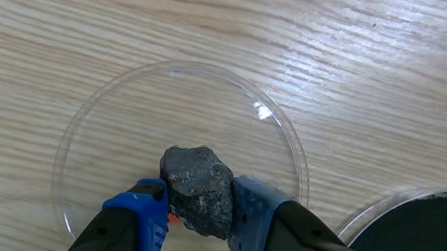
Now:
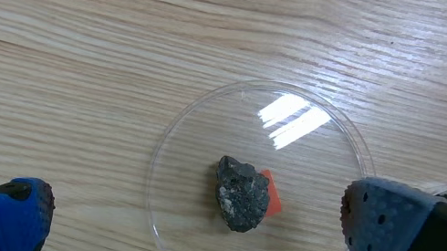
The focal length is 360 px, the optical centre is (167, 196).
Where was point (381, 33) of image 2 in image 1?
[363, 13]
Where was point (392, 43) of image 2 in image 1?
[375, 25]
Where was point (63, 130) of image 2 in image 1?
out of view
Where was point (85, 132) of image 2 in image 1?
[22, 121]
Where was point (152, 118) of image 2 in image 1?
[98, 105]
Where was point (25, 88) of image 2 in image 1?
out of view
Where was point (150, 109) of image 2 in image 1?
[95, 95]
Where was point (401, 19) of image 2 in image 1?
out of view
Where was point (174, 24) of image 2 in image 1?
out of view
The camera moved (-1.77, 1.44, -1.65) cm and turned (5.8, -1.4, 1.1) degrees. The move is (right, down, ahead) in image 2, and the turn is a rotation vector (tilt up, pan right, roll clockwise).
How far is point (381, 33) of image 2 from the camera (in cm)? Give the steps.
Same point in image 1: (363, 13)
Lens distortion: small
Without the rotation = (363, 13) rotated by (-5.8, 1.4, -1.1) degrees = (362, 51)
Disparity in x = 362 - 381 = -19 px
Pixels from centre = 362 - 167 = 195 px
Depth = (focal length · move right - pixels from centre · move ahead) / disparity = (360 · (-1.77) - 195 · (-1.65)) / (-19) = (-637.2 - (-321.75)) / (-19) = -315.45 / (-19) = 16.6 cm
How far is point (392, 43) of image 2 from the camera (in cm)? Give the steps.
Same point in image 1: (375, 25)
Lens distortion: small
Without the rotation = (375, 25) rotated by (-5.8, 1.4, -1.1) degrees = (375, 62)
Disparity in y = 62 - 43 = 19 px
Pixels from centre = 62 - 196 = -134 px
Depth = (focal length · move down - pixels from centre · move ahead) / disparity = (360 · 1.44 - (-134) · (-1.65)) / 19 = (518.4 - 221.1) / 19 = 297.3 / 19 = 15.6 cm
